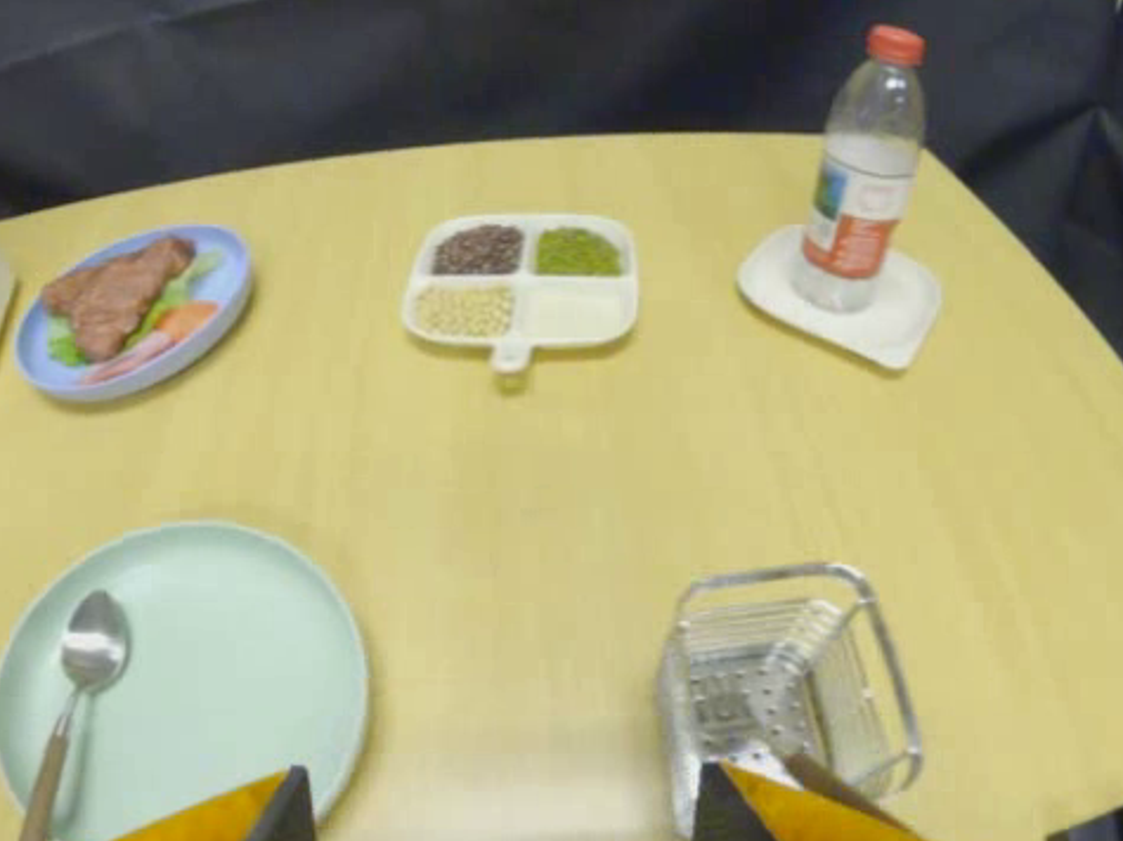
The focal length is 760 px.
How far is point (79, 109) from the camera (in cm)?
71.6
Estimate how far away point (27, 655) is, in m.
0.322
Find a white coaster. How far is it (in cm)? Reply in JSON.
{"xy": [842, 301], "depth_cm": 48.8}
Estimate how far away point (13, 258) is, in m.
0.653
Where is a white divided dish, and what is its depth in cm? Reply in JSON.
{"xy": [523, 277], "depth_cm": 52.7}
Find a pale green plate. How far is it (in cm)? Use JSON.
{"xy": [230, 655], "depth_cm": 34.4}
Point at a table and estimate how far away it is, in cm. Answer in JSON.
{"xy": [504, 504], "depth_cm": 41.3}
